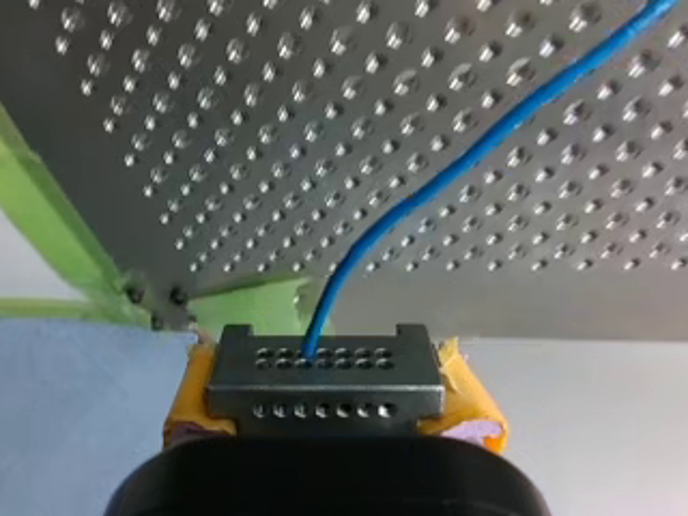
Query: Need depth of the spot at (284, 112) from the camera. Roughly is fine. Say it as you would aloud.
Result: Twenty-seven centimetres.
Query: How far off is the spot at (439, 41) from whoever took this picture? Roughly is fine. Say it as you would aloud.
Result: Twenty-three centimetres.
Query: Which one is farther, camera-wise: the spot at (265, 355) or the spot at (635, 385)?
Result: The spot at (635, 385).
